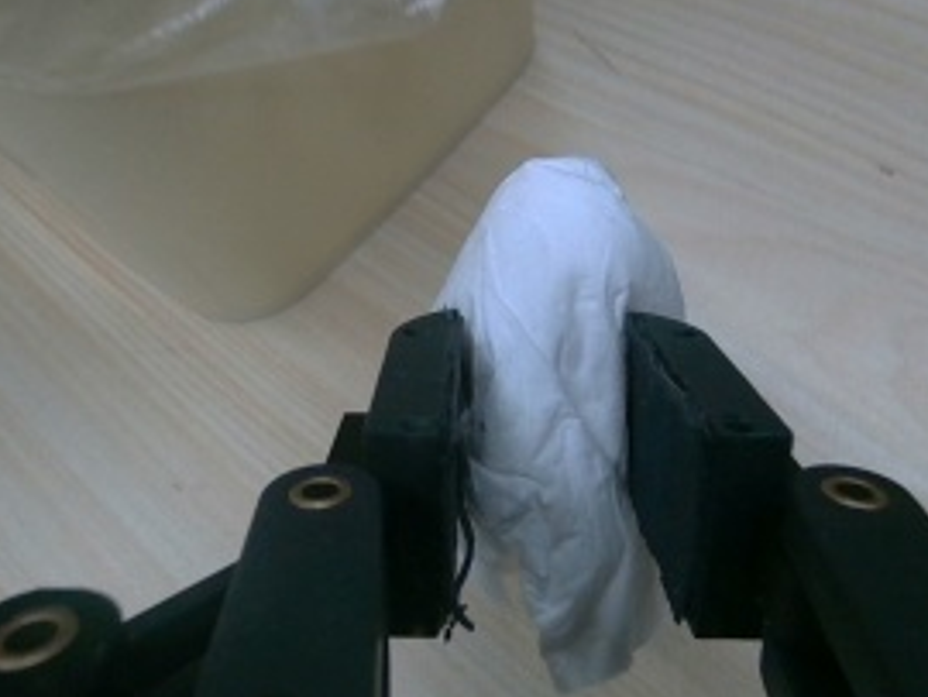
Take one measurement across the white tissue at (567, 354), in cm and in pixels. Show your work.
Real size ≈ 7.4 cm
Edges: (538, 164), (618, 676)
Size in the image = √((618 - 538)² + (676 - 164)²) = 518 px
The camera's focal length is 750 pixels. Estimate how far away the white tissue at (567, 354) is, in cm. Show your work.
Depth = focal length · real size / size in the image = 750 · 7.4 / 518 = 10.7 cm
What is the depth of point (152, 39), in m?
0.12
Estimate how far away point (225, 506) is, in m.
0.18
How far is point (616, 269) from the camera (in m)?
0.10
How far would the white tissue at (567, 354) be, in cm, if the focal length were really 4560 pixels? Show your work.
Depth = focal length · real size / size in the image = 4560 · 7.4 / 518 = 65.1 cm
